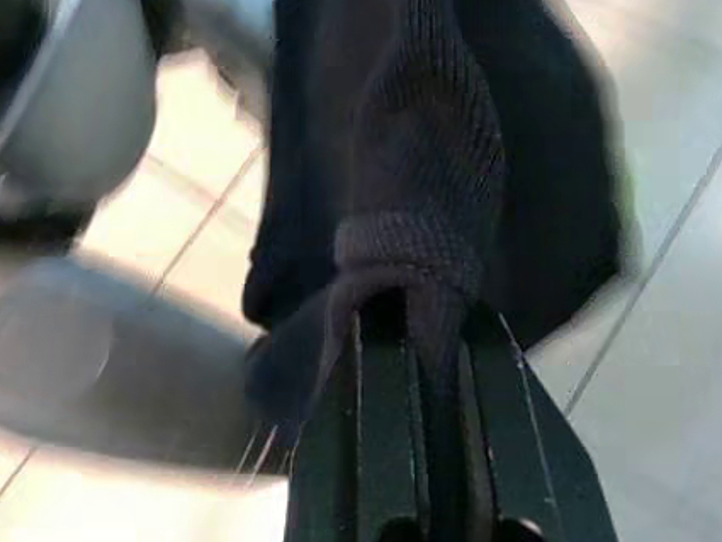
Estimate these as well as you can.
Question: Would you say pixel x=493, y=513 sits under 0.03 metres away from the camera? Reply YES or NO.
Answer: NO

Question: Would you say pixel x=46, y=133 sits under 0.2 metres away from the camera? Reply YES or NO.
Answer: NO

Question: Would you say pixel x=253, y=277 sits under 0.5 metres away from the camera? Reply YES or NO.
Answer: YES

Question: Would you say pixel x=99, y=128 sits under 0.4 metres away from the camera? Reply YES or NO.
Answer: YES

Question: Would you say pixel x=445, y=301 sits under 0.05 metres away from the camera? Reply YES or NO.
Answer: NO

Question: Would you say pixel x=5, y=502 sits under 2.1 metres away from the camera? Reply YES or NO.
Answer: YES

